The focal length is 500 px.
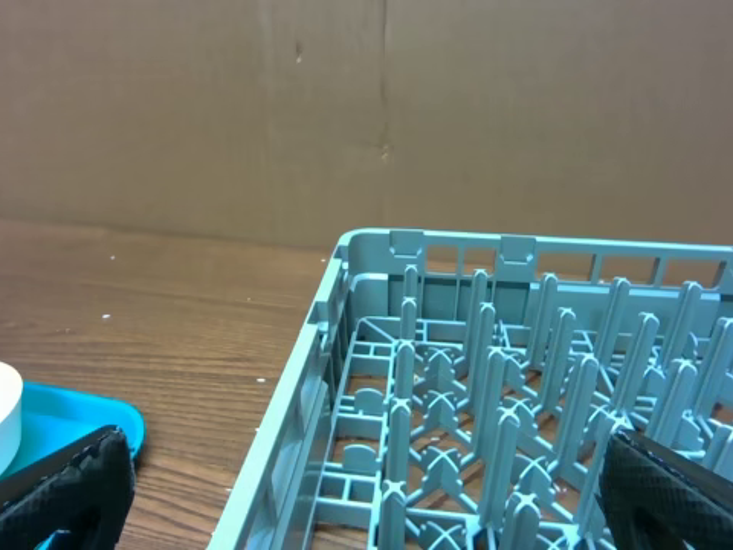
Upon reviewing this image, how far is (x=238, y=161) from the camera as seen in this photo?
0.640 metres

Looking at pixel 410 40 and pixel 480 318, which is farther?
pixel 410 40

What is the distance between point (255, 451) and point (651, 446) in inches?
6.33

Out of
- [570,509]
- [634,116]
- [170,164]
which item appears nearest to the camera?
[570,509]

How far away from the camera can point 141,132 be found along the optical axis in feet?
2.166

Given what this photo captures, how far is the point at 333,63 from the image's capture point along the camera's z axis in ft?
1.830

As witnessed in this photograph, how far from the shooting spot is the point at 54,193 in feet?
2.441

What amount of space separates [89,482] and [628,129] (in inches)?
22.38

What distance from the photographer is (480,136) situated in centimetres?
55.4

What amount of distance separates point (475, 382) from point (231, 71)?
1.526 feet

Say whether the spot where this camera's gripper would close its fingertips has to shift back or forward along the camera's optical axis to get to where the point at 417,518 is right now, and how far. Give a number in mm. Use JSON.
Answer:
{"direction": "forward", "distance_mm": 175}

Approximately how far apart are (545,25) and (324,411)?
1.418 ft

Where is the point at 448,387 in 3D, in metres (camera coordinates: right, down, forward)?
(0.062, 0.086, 0.379)

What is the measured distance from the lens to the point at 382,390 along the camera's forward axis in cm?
39.7

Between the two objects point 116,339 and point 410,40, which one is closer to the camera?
point 116,339

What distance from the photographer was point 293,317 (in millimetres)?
504

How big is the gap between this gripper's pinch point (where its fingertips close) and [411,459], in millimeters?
236

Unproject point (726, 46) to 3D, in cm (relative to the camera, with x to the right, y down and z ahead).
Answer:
(33.9, -21.5, 46.3)

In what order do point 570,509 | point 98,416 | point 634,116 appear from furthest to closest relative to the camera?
point 634,116 > point 98,416 > point 570,509

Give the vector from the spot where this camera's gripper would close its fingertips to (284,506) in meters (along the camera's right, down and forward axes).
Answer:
(-0.037, 0.072, 0.132)

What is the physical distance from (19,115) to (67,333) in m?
0.423

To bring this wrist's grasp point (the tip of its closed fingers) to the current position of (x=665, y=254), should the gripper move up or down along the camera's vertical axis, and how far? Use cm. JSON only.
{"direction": "up", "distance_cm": 5.1}

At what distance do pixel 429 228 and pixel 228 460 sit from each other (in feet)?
1.236

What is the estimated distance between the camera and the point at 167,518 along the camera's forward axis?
29.2 centimetres

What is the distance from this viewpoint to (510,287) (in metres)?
0.436

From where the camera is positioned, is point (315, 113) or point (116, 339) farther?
point (315, 113)

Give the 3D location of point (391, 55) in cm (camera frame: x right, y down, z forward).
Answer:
(2.7, -24.0, 54.0)
